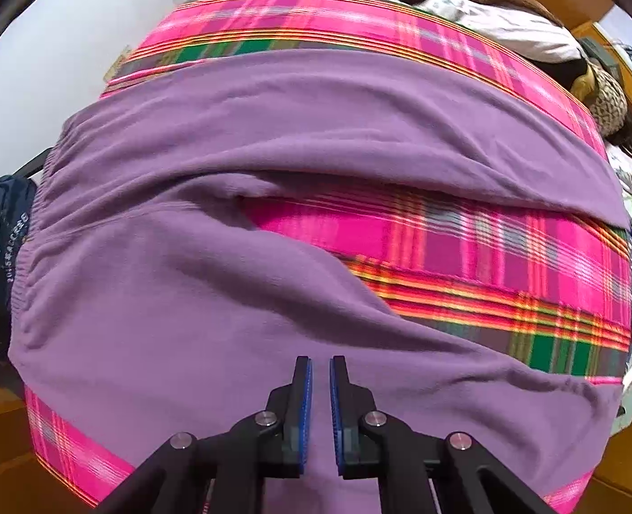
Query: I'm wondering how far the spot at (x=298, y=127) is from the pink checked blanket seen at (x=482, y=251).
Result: approx 17.1 cm
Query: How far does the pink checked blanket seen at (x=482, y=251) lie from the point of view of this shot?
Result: Its depth is about 18.6 cm.
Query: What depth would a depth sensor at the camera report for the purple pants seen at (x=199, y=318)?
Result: Somewhere near 16.8 cm.
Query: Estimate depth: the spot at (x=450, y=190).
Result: The spot at (x=450, y=190) sits about 18.9 cm away.
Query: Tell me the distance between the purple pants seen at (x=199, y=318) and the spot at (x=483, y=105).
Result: Roughly 32.9 cm.
